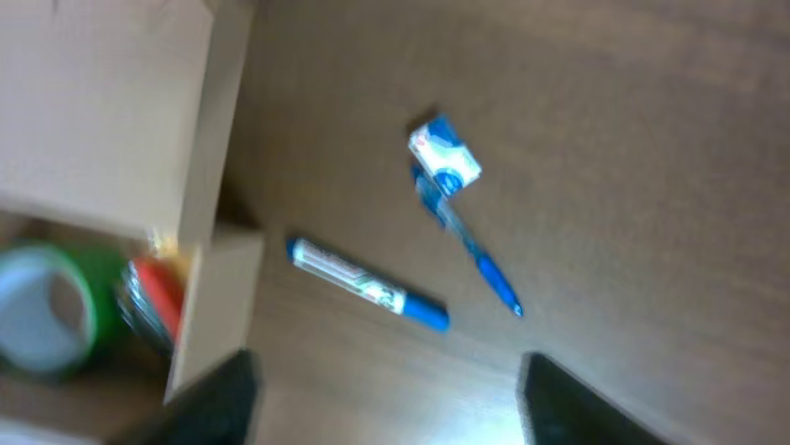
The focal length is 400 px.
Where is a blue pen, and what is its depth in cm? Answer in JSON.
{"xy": [428, 192], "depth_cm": 30.9}
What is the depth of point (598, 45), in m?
0.303
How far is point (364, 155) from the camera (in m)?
0.317
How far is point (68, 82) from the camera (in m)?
0.225
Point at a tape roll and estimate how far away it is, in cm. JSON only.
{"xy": [62, 322], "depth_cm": 33.5}
